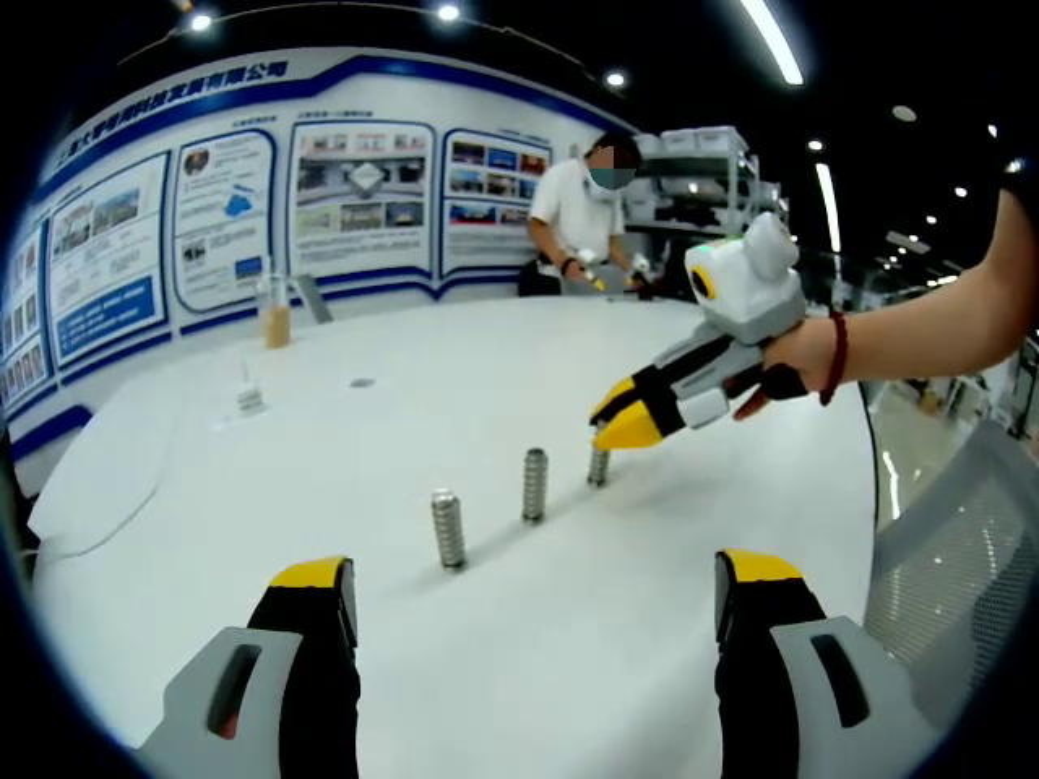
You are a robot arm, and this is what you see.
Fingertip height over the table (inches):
3.0
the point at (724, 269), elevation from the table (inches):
7.1
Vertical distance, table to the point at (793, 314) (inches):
6.4
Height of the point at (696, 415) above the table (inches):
3.4
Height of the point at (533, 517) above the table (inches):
0.0
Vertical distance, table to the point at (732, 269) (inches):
7.1
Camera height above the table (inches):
7.0
